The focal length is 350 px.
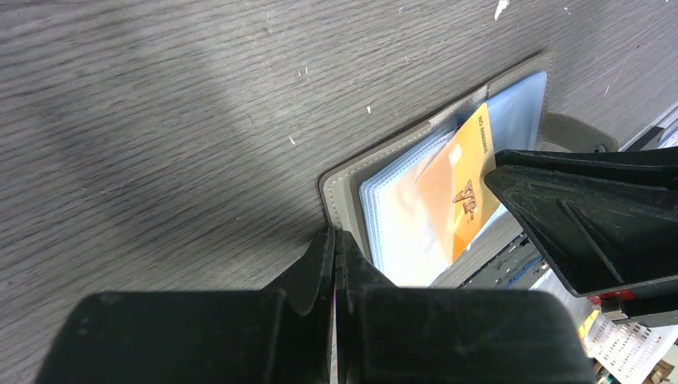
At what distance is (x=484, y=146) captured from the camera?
0.583ft

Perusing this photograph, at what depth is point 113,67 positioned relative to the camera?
0.082 m

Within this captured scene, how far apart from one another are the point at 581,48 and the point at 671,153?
90mm

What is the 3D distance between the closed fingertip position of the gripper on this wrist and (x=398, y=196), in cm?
3.4

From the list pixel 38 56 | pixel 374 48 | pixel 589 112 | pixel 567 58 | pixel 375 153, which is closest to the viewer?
pixel 38 56

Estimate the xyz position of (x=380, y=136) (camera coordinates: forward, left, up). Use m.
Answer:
(0.145, -0.017, 0.024)

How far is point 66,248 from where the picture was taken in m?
0.092

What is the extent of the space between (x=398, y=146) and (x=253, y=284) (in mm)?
84

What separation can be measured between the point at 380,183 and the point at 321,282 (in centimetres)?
6.6

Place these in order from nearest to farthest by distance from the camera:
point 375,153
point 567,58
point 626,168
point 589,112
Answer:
1. point 375,153
2. point 626,168
3. point 567,58
4. point 589,112

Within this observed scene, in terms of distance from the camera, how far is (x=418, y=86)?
146mm

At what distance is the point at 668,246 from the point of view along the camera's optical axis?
0.154m

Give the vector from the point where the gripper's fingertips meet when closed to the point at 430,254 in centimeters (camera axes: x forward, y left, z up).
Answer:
(4.0, -5.3, -1.5)

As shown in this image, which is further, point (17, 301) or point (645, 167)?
point (645, 167)

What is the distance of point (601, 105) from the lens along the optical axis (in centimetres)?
28.2

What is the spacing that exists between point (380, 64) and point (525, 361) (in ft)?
0.385

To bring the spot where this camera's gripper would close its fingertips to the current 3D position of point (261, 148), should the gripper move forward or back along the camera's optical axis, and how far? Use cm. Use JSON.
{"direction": "back", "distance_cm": 3.5}

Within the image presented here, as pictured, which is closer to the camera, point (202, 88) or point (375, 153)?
point (202, 88)

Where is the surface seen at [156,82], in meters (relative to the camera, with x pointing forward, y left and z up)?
(0.088, 0.047, 0.029)

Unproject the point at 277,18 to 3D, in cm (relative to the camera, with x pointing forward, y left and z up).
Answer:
(10.0, 1.8, 5.1)

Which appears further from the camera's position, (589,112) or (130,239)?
(589,112)

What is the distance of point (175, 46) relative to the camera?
88mm

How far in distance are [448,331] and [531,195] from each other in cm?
17.0

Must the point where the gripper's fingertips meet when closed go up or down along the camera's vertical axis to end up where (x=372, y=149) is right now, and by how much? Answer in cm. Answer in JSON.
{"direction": "up", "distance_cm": 3.7}

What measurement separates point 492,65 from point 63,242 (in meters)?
0.186

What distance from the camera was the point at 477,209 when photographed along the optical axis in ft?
0.653

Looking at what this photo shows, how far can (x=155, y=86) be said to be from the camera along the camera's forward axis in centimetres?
8.9
